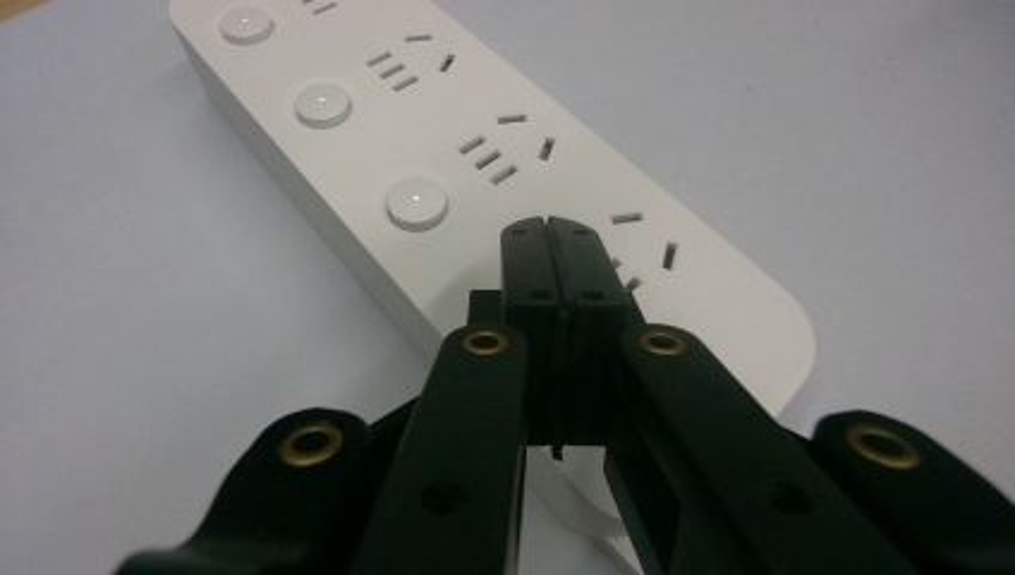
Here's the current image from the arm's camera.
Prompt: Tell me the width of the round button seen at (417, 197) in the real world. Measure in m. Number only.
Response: 0.014

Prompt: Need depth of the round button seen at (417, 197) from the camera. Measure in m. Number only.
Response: 0.126

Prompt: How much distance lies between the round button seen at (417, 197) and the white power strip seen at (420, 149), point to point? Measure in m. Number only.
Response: 0.017

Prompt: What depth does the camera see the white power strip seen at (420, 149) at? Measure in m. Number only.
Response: 0.135

